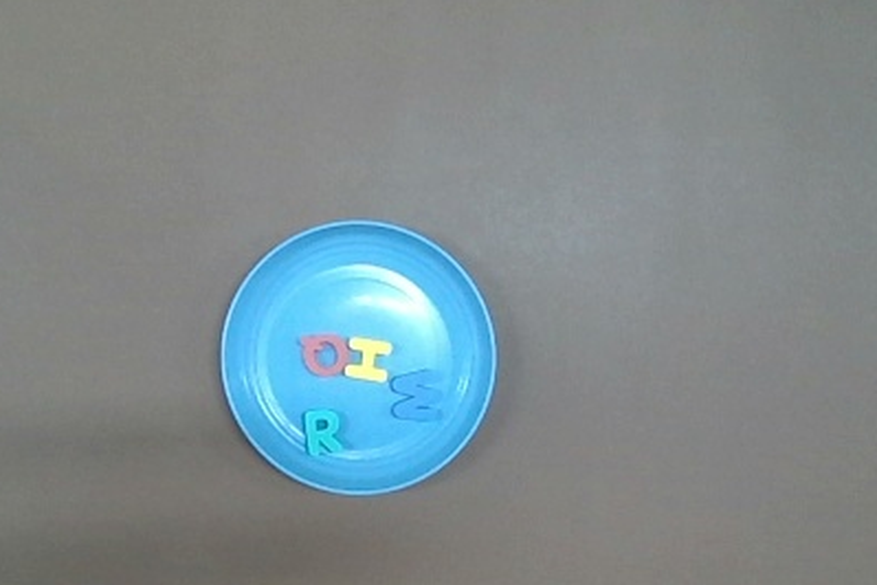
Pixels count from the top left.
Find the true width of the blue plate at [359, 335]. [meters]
0.197 m
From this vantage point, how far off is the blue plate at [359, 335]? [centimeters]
63.0 cm
